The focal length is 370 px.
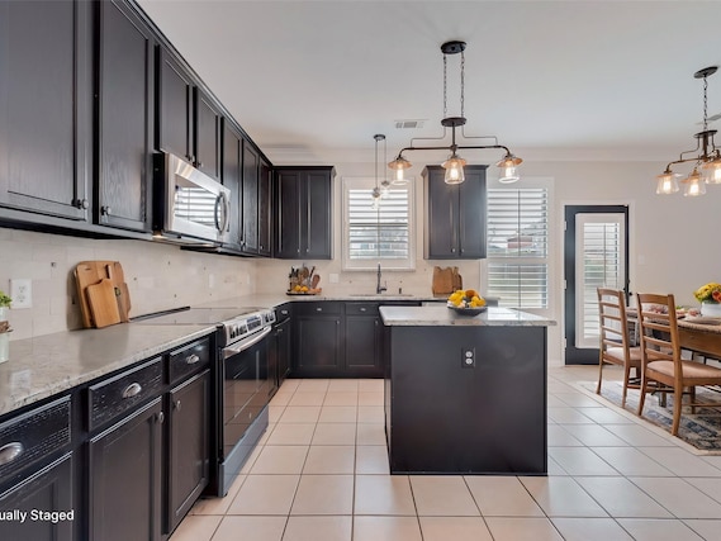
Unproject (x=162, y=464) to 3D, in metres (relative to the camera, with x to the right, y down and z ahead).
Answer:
(-0.84, 0.83, 1.60)

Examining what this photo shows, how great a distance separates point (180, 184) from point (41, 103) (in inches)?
34.1

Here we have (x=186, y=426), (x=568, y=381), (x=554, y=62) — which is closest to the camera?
(x=186, y=426)

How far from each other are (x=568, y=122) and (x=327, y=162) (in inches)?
113

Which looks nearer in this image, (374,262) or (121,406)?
(121,406)

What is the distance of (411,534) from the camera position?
180 centimetres

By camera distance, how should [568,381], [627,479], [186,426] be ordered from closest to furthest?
[186,426]
[627,479]
[568,381]

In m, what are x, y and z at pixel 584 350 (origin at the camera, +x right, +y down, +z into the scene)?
(2.98, 1.06, 4.92)

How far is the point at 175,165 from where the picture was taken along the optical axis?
6.80 feet

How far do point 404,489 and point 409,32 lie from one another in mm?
2872

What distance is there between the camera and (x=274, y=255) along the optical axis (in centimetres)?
463

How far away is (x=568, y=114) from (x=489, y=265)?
1.98 metres

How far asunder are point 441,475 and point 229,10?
313cm

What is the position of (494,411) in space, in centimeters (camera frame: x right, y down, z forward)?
(84, 88, 232)

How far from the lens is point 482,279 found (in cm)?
493

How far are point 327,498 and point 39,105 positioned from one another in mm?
2190

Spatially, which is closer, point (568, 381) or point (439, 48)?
point (439, 48)

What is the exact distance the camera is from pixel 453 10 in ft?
7.45

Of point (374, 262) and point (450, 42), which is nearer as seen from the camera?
point (450, 42)

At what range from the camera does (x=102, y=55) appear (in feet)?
5.11

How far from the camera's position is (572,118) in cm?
388

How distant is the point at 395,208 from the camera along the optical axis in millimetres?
4988

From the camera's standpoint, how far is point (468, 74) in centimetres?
299
